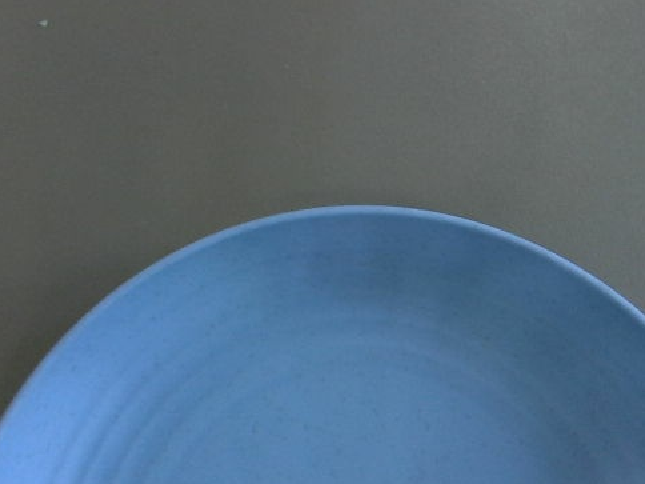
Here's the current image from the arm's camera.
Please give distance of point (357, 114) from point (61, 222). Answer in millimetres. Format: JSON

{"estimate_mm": 110}

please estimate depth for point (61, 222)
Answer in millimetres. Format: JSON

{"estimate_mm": 213}

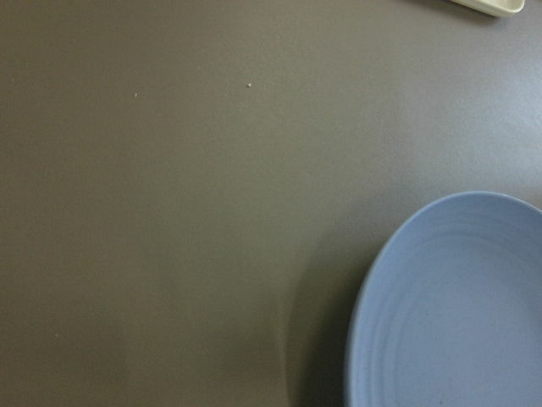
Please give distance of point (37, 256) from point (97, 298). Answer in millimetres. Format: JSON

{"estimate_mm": 31}

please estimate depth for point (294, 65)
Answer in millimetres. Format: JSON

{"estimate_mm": 256}

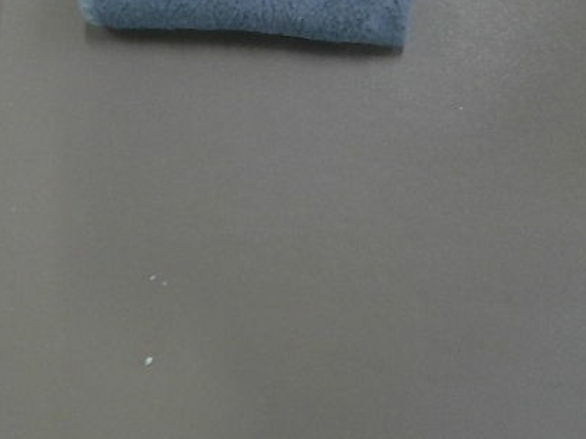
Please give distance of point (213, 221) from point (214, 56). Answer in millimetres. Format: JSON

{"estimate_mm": 63}

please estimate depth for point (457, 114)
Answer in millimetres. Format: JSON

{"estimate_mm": 237}

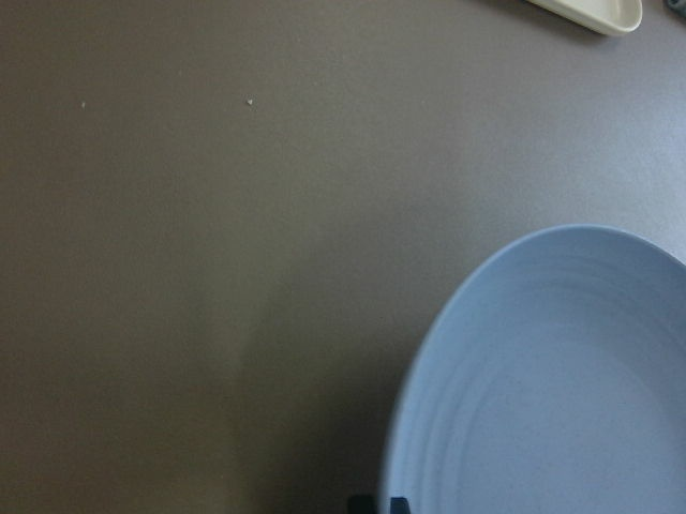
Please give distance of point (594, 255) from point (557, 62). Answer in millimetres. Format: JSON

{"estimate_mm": 165}

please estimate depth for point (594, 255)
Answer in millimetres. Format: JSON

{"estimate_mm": 215}

